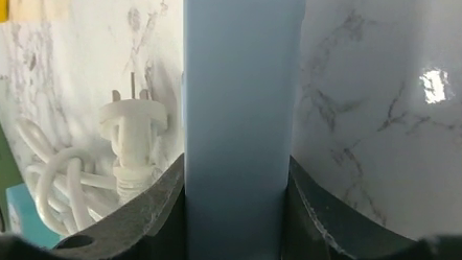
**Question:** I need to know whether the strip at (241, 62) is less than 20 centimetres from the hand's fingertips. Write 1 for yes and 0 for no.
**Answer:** 1

